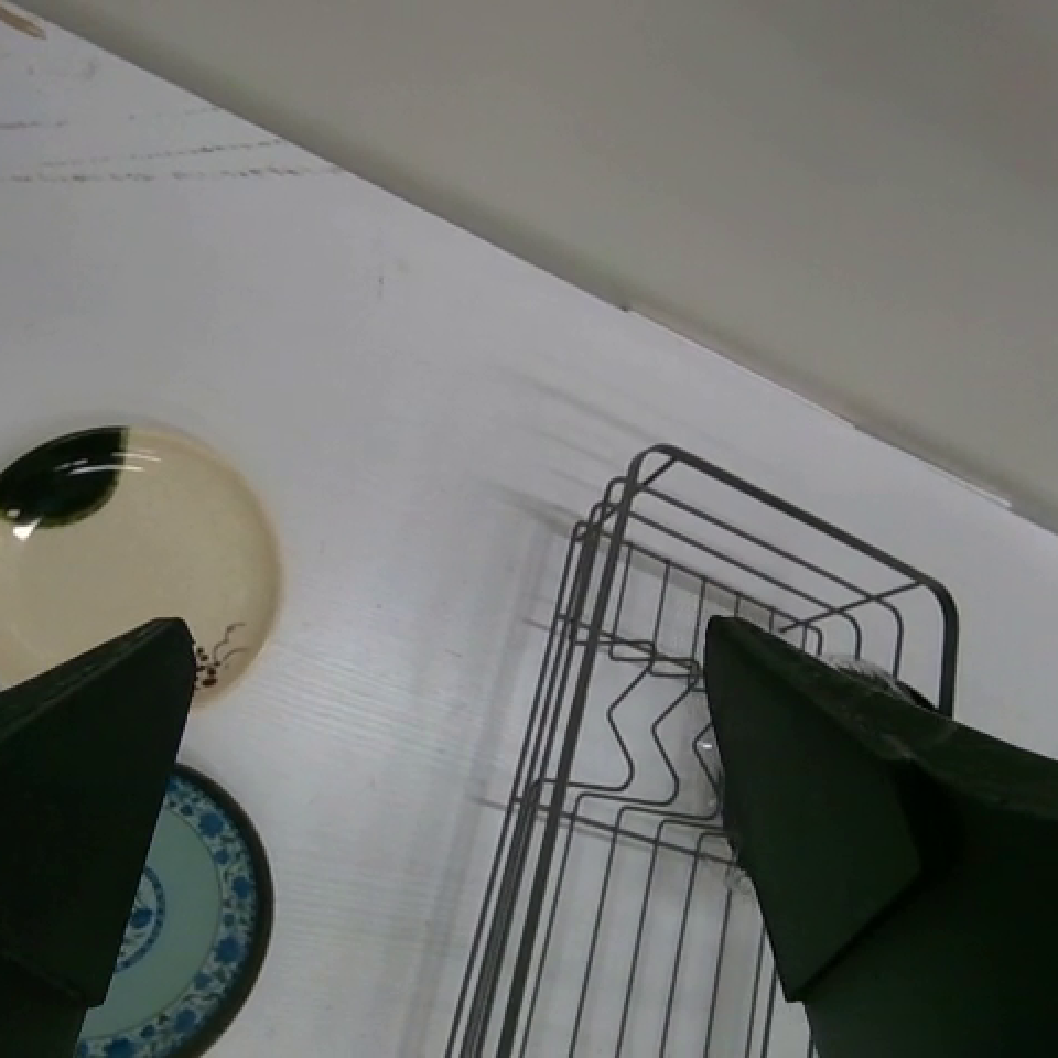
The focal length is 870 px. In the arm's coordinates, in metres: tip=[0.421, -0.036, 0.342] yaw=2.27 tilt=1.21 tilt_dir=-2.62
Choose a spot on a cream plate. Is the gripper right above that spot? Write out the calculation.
Cream plate: at (120, 527)
Spot straight below the gripper: (183, 736)
Gap right in the image: about -0.041 m
Gap up in the image: about 0.101 m
Image right, in the arm's axes = (cos(yaw), sin(yaw)) = (cos(2.27), sin(2.27)) = (-0.644, 0.765)
Image up, in the arm's axes = (-sin(yaw), cos(yaw)) = (-0.765, -0.644)
Move = gap right * image right + gap up * image up = -0.041 * (-0.644, 0.765) + 0.101 * (-0.765, -0.644) = (-0.051, -0.096) m
New position = tip + move = (0.421, -0.036) + (-0.051, -0.096) = (0.370, -0.132) m
Distance to move = sqrt((-0.051)^2 + (-0.096)^2) = 0.109 m
Lined up (within 0.02 m)? 0.109 >= 0.02, so no
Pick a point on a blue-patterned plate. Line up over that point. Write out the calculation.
Blue-patterned plate: at (201, 913)
Spot straight below the gripper: (183, 736)
Gap right in the image: about 0.014 m
Gap up in the image: about -0.084 m
Image right, in the arm's axes = (cos(yaw), sin(yaw)) = (cos(2.27), sin(2.27)) = (-0.644, 0.765)
Image up, in the arm's axes = (-sin(yaw), cos(yaw)) = (-0.765, -0.644)
Move = gap right * image right + gap up * image up = 0.014 * (-0.644, 0.765) + (-0.084) * (-0.765, -0.644) = (0.055, 0.065) m
New position = tip + move = (0.421, -0.036) + (0.055, 0.065) = (0.476, 0.029) m
Distance to move = sqrt(0.055^2 + 0.065^2) = 0.085 m
Lined up before the move (within 0.02 m)? 0.085 >= 0.02, so no
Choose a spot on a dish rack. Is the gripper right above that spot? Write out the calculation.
Dish rack: at (618, 931)
Spot straight below the gripper: (183, 736)
Gap right in the image: about 0.257 m
Gap up in the image: about -0.108 m
Image right, in the arm's axes = (cos(yaw), sin(yaw)) = (cos(2.27), sin(2.27)) = (-0.644, 0.765)
Image up, in the arm's axes = (-sin(yaw), cos(yaw)) = (-0.765, -0.644)
Move = gap right * image right + gap up * image up = 0.257 * (-0.644, 0.765) + (-0.108) * (-0.765, -0.644) = (-0.083, 0.266) m
New position = tip + move = (0.421, -0.036) + (-0.083, 0.266) = (0.338, 0.230) m
Distance to move = sqrt((-0.083)^2 + 0.266^2) = 0.279 m
Lined up (within 0.02 m)? 0.279 >= 0.02, so no
